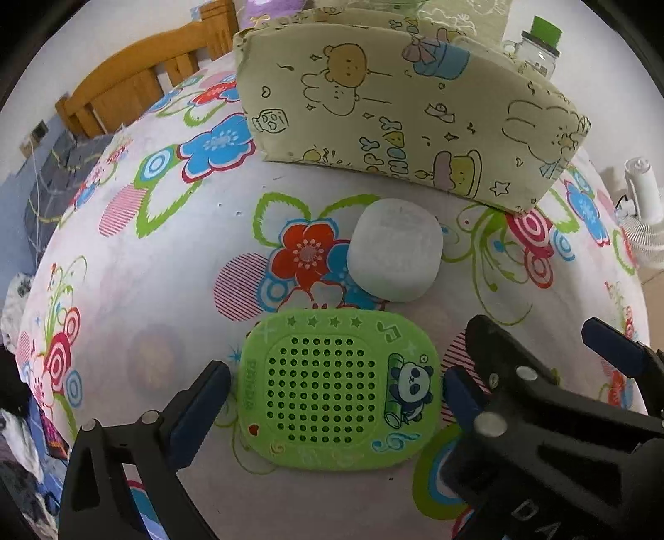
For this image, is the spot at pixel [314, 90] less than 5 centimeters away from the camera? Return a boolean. false
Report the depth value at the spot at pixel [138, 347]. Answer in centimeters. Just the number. 11.4
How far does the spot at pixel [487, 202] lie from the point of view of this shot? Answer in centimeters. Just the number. 14.4
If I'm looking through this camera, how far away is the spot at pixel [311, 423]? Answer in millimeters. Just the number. 96
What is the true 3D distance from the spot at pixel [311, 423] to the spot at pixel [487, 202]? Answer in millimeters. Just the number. 169
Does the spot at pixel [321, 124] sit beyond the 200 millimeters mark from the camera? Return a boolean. false
